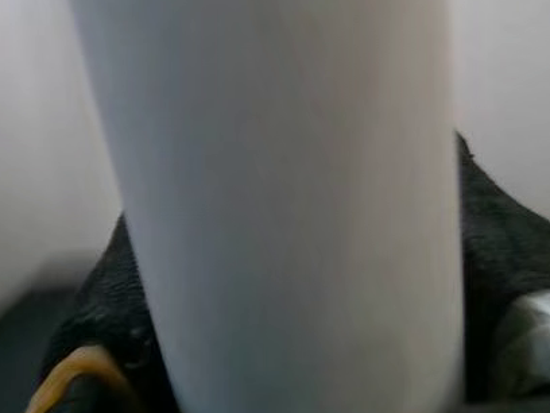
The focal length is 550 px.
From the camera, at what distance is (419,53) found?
60mm

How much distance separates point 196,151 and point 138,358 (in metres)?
0.024

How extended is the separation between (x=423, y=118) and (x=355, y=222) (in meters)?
0.014

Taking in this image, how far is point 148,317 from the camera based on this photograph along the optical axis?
63 mm

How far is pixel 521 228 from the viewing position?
0.222ft

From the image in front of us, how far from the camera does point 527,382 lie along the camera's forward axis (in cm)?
6.5

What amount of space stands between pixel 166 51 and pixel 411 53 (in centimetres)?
2.6

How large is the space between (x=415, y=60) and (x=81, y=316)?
4.8 cm

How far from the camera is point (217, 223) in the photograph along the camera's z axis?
0.198 ft

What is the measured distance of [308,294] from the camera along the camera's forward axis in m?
0.062

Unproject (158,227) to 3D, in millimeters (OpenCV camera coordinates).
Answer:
(-13, 2, 62)

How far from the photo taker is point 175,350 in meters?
0.062

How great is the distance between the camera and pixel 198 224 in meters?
0.061

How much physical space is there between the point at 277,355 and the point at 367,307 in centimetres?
1.1

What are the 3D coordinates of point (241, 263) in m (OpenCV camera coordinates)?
(-0.004, 0.006, 0.061)

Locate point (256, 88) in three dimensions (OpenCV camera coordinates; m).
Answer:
(-0.002, -0.012, 0.055)

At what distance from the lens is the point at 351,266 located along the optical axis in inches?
2.44
